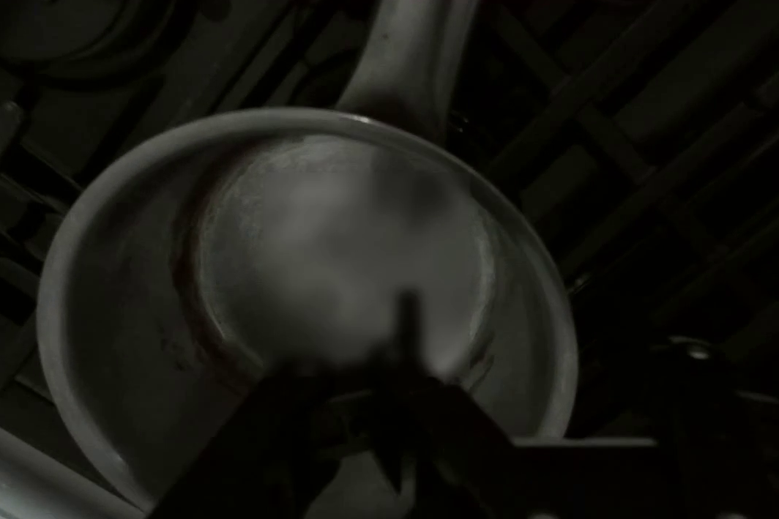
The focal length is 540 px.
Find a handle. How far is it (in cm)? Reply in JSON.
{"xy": [409, 58], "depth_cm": 12.3}
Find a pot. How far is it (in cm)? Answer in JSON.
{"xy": [117, 299], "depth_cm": 17.3}
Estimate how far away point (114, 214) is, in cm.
14.6
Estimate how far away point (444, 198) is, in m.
0.206
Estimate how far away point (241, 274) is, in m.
0.221
